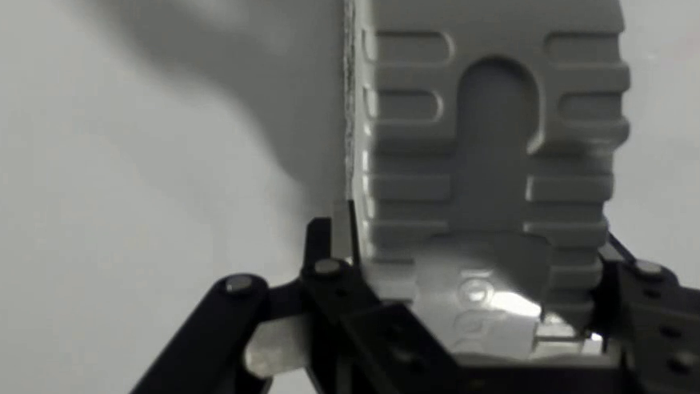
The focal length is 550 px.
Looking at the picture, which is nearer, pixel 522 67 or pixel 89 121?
pixel 522 67

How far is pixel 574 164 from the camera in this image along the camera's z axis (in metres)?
0.116

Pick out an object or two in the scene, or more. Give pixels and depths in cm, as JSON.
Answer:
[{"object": "grey ribbed whiteboard eraser", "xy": [494, 111], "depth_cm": 11.2}]

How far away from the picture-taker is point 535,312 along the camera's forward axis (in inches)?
5.06

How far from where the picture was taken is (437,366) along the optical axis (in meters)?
0.086

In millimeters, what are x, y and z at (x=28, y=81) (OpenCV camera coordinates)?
(-82, -29, 137)

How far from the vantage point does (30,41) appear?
0.132m

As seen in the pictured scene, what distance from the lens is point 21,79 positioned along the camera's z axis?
137mm

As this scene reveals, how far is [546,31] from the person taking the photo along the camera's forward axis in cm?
10.7

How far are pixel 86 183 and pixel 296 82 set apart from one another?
0.067m

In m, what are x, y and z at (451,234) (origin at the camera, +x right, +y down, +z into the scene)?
(0.022, 0.008, 0.121)

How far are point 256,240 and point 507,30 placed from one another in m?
0.093

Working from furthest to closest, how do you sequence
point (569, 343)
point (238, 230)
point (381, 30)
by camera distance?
point (238, 230) > point (569, 343) > point (381, 30)

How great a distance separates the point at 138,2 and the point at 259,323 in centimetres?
8.0

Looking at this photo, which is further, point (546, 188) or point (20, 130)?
point (20, 130)

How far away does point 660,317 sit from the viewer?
100 millimetres

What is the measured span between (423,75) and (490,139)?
0.066 ft

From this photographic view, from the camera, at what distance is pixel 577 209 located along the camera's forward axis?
119 mm
